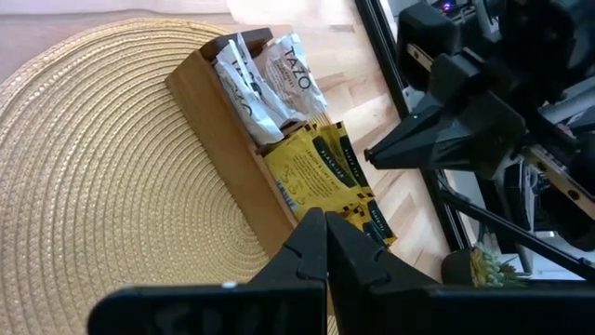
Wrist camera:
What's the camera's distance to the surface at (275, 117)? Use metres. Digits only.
0.21
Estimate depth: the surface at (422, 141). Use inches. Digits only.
7
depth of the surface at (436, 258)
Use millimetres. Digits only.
556
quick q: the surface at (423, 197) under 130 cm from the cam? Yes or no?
Yes
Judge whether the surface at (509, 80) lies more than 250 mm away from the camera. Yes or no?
No
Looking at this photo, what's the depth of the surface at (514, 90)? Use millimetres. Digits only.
172
